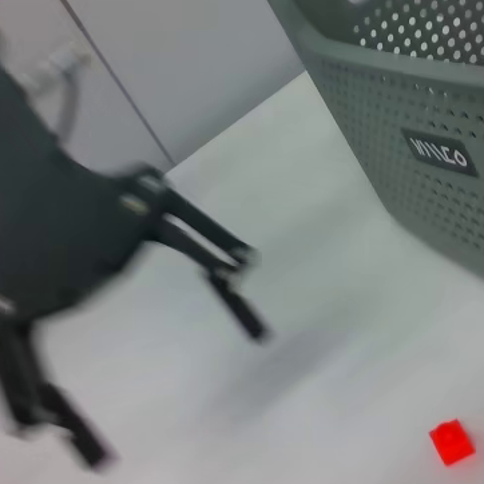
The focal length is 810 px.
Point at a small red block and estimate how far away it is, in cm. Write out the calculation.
Position in the image: (453, 444)
Endpoints: (443, 424), (460, 459)
Size in the image = √((460 − 443)² + (459 − 424)²) = 39 px
Actual size ≈ 1.8 cm
Distance = focal length × actual size / size in the image = 810 × 1.8 / 39 = 37.4 cm
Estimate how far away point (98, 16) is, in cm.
79.2
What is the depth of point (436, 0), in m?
0.58
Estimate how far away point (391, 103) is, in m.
0.42
